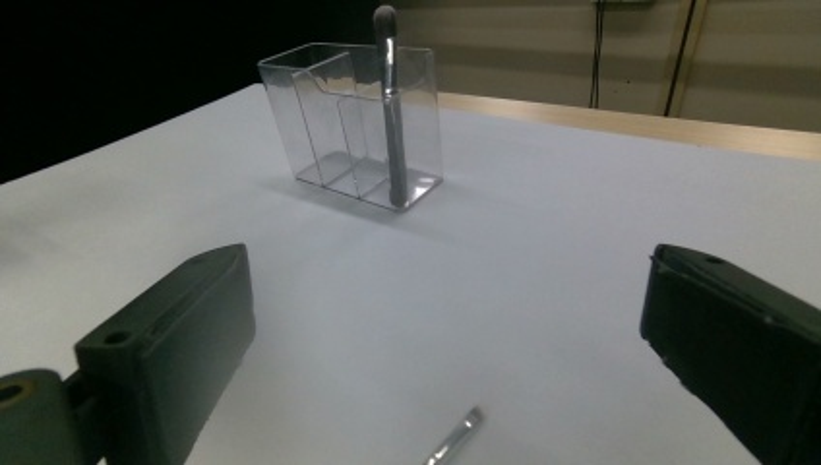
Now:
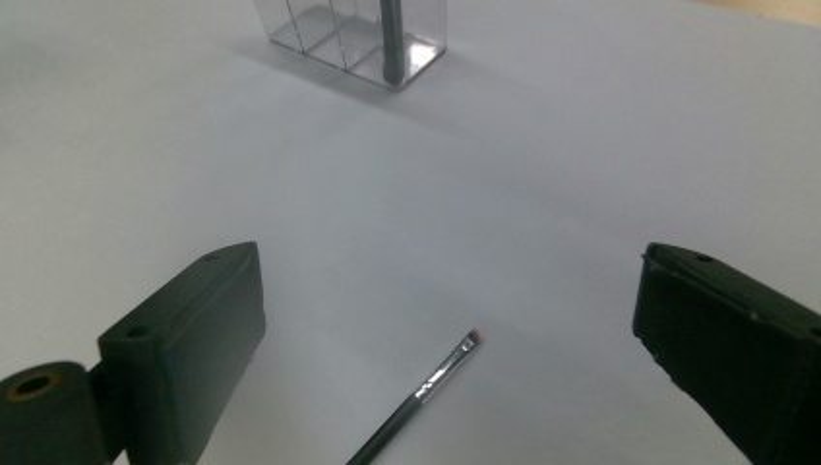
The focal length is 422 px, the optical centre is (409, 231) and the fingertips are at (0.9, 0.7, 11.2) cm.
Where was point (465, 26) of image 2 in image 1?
[457, 162]
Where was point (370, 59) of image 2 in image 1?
[379, 188]
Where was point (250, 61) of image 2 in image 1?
[278, 193]
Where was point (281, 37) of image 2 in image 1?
[305, 176]
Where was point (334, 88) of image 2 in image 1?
[348, 212]
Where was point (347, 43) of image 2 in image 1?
[360, 177]
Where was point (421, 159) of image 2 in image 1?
[423, 264]
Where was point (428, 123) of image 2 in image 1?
[429, 235]
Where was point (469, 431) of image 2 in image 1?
out of view
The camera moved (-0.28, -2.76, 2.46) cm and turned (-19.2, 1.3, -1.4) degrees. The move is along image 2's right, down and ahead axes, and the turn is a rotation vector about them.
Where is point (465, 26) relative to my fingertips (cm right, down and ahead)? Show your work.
Match in image 1: (457, 162)
Lens distortion: small, but the shift is too small to rely on once the turn is undone
Estimated depth ~ 29.8 cm
Right of the camera = (x - centre x) * depth / focal length = (465 - 409) * 29.8 / 422 = 4.0 cm
Down from the camera = (y - centre y) * depth / focal length = (26 - 231) * 29.8 / 422 = -14.5 cm
Offset = (right, down, depth) - fingertips = (4.0, -14.5, 29.8) - (0.9, 0.7, 11.2) = (3.1, -15.2, 18.6) cm
Between the fingers? no
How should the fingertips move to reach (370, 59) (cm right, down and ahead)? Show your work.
Match in image 1: (379, 188)
Lens distortion: small
Without the rotation = (379, 188) rotated by (19.2, -1.3, 1.4) degrees = (369, 33)
Parallax in y = 33 - 59 = -26 px
Pixels from centre = 33 - 231 = -198 px
Depth = (focal length * move down - pixels from centre * move ahead) / parallax = (422 * (-2.76) - (-198) * 2.46) / (-26) = (-1164.72 - (-487.08)) / (-26) = -677.64 / (-26) = 26.1 cm
Right of the camera = (x - centre x) * depth / focal length = (370 - 409) * 26.1 / 422 = -2.4 cm
Down from the camera = (y - centre y) * depth / focal length = (59 - 231) * 26.1 / 422 = -10.6 cm
Offset = (right, down, depth) - fingertips = (-2.4, -10.6, 26.1) - (0.9, 0.7, 11.2) = (-3.3, -11.3, 14.9) cm
Between the fingers? no
